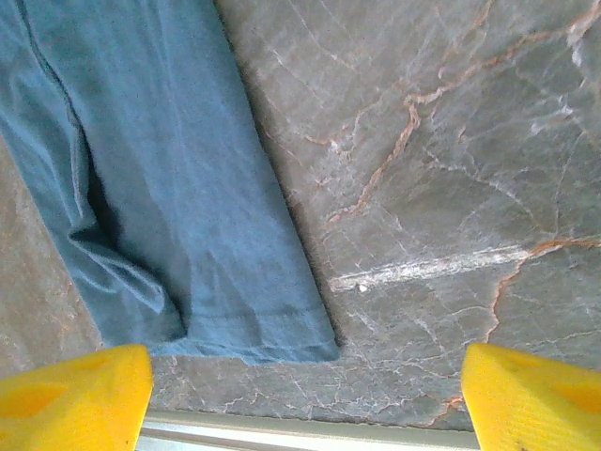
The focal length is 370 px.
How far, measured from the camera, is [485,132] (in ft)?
0.39

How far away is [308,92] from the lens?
0.15 m

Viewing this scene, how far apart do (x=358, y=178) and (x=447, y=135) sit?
37 millimetres

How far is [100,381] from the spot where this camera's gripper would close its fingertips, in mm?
46

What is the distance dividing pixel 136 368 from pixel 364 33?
0.410 ft

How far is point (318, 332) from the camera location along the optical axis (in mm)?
185

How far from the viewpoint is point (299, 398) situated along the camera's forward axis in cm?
21.0

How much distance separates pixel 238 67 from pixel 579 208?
137mm

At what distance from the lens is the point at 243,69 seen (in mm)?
157

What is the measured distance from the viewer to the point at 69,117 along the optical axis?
0.23 m

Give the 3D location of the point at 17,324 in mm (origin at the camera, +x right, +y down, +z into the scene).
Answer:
(-320, 114, 405)

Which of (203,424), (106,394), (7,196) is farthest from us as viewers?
(7,196)

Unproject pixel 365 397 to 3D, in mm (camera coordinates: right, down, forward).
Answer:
(31, 89, 184)

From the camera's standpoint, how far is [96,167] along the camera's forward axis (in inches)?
9.14

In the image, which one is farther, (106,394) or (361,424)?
(361,424)

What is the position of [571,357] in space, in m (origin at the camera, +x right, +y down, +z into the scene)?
(0.095, 0.048, 0.129)

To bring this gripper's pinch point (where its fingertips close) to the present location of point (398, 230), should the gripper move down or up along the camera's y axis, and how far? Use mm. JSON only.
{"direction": "up", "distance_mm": 32}

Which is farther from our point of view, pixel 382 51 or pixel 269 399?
pixel 269 399

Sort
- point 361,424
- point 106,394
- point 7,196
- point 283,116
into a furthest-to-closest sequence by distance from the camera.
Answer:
1. point 7,196
2. point 361,424
3. point 283,116
4. point 106,394

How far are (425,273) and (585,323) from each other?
0.178ft

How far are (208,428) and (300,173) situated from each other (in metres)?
0.22

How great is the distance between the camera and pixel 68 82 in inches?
8.54

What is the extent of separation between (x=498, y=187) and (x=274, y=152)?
90mm

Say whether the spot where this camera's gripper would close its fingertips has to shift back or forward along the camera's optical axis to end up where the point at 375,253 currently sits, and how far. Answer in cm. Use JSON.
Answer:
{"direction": "forward", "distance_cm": 6.1}

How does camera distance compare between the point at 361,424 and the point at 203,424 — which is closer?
the point at 361,424

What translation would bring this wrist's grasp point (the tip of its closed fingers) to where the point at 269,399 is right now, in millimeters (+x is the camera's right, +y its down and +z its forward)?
(-22, 74, 131)

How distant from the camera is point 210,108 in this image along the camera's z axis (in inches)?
6.74
